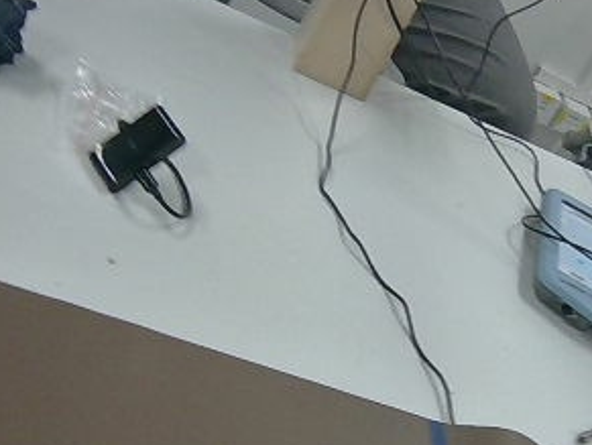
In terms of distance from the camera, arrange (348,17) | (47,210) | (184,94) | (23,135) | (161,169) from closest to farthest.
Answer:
(47,210), (23,135), (161,169), (184,94), (348,17)

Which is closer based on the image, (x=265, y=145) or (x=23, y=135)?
(x=23, y=135)

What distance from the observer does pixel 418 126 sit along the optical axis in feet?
3.84

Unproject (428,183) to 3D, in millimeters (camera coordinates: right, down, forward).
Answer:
(151, -44, 1073)

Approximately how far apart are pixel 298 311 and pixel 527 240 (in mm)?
404

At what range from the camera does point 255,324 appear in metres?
0.75

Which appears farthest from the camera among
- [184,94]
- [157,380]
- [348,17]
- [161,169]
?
[348,17]

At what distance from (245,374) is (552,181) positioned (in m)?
0.82

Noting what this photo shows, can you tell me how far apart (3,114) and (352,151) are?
1.258 feet

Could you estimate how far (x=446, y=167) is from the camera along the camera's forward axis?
112.8cm

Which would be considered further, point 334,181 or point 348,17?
point 348,17

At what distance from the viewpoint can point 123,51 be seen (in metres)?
0.95

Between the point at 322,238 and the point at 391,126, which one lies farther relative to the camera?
the point at 391,126

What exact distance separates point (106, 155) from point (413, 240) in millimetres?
335

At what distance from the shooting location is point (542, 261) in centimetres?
98.7

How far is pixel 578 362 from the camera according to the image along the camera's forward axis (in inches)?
37.13

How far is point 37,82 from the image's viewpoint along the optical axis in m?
0.85

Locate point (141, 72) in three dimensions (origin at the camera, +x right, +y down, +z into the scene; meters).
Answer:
(-0.148, -0.145, 0.943)

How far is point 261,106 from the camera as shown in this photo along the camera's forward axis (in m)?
1.01

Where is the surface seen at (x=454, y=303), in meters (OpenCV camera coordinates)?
(0.155, 0.080, 0.916)

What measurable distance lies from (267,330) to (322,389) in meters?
0.19

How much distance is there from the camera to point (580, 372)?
0.93 m

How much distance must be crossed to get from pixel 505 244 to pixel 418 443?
52.5 centimetres
